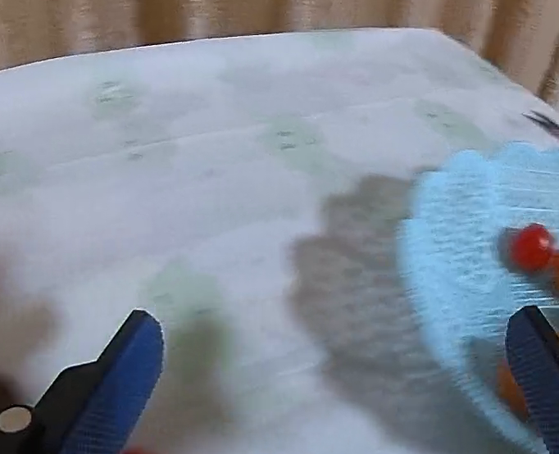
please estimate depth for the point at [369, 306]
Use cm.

It's roughly 25.3 cm from the lens.

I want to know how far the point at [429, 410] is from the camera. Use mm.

Its depth is about 211 mm.

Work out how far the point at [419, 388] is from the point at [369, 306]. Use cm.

Around 5.2 cm.

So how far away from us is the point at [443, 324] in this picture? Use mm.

Looks like 183 mm.

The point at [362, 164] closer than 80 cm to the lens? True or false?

true

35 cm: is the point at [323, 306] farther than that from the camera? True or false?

false

